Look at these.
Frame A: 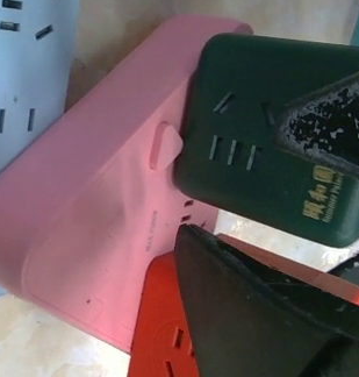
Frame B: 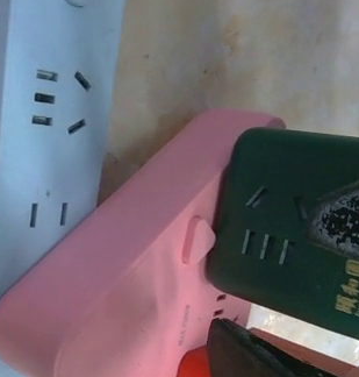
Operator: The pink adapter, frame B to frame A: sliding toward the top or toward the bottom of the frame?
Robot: Toward the top
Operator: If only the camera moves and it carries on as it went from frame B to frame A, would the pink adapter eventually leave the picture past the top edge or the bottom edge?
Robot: The top edge
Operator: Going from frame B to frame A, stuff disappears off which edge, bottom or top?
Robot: Top
